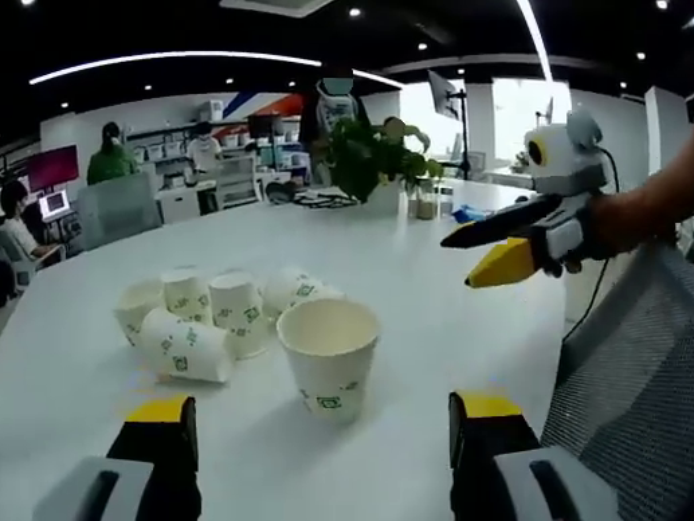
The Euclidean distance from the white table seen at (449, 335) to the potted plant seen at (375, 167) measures 58.5 centimeters.
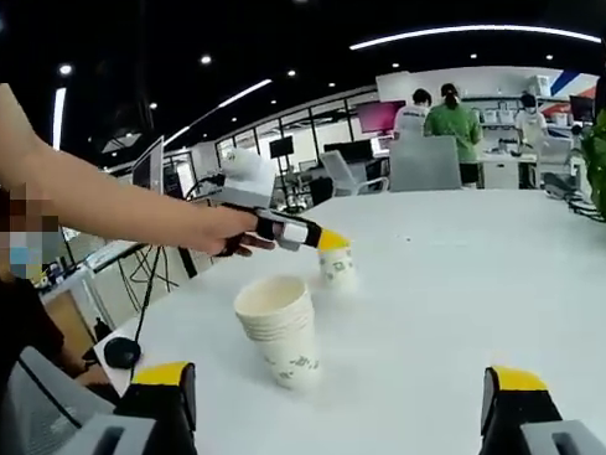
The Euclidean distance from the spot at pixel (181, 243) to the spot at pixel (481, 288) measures 42.7 centimeters.
